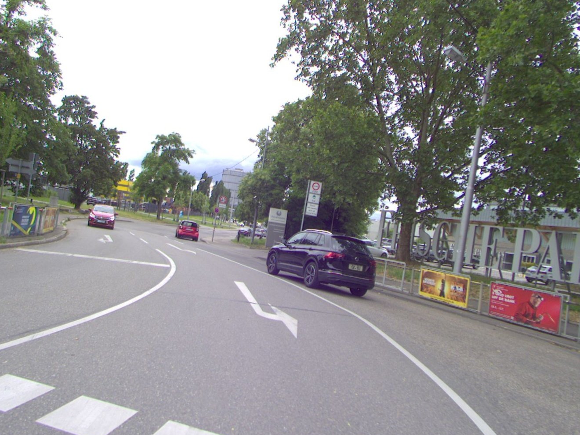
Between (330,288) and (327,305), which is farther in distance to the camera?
(330,288)

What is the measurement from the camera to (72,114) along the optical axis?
1757 inches

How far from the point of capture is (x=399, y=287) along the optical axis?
17.3 meters

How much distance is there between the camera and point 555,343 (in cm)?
1054

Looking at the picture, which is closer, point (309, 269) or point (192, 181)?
point (309, 269)

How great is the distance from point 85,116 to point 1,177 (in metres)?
20.6

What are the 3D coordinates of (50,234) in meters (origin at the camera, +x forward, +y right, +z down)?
(15.48, -8.99, 0.62)

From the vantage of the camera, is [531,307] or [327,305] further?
[531,307]

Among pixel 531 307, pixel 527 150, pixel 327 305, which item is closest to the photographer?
pixel 327 305

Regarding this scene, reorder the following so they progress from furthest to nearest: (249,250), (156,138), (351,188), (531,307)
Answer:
(156,138) > (249,250) > (351,188) > (531,307)

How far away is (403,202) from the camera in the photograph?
26058 mm

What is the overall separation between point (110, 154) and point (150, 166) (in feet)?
48.8

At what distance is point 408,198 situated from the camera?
22798mm

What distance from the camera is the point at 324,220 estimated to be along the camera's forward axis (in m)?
43.1

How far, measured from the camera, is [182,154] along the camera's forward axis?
62.4 meters

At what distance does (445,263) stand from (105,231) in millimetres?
20630

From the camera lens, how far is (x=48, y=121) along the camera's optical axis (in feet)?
115

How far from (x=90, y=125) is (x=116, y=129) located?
2.99 meters

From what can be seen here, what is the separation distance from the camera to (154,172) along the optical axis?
64.8 metres

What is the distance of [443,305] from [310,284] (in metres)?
4.67

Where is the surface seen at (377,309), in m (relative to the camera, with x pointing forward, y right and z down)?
(10.58, 2.05, 2.11)

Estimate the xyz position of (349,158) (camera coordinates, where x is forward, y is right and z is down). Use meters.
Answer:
(22.04, 2.89, -2.80)

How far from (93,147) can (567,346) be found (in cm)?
4831
